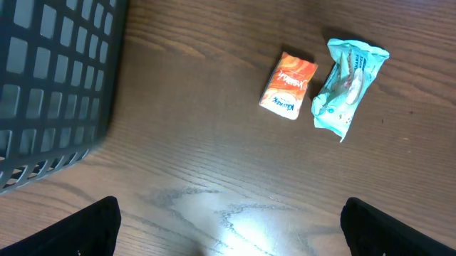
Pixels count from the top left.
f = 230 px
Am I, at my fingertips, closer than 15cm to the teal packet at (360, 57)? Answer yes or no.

no

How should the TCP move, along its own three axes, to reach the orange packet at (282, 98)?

6.6cm right; 2.1cm down; 20.4cm forward

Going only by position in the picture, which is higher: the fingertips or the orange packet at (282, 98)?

the orange packet at (282, 98)

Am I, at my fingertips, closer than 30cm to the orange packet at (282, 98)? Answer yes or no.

yes

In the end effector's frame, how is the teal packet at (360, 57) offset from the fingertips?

15.3cm right; 2.8cm up; 20.8cm forward

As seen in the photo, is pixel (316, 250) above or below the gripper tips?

below

